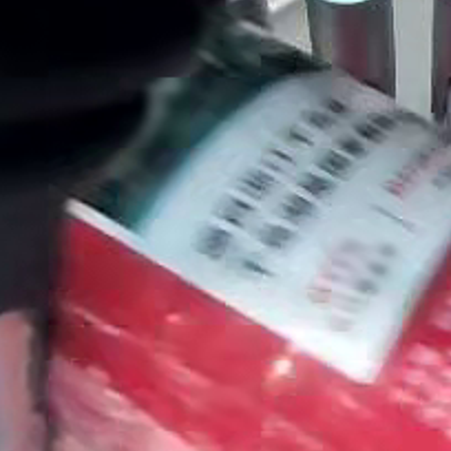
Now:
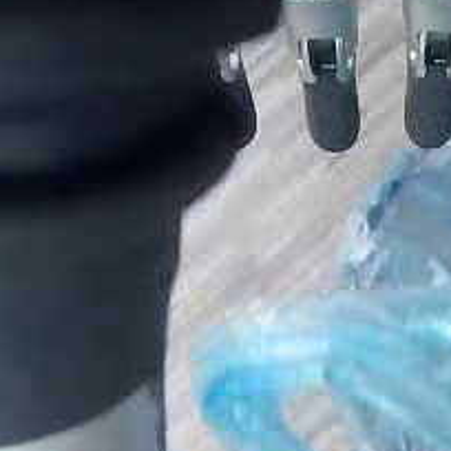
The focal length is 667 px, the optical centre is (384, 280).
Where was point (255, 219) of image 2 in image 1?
hidden
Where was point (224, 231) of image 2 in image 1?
out of view
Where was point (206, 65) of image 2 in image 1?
on the gripper
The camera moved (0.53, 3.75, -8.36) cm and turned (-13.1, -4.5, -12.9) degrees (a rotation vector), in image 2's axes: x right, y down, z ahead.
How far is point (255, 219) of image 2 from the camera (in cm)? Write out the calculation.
In image 1: hidden, so can't triangulate
Depth by eye ≈ 94.8 cm
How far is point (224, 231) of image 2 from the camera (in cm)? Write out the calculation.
In image 1: out of view, so can't triangulate
Depth by eye ≈ 97.8 cm
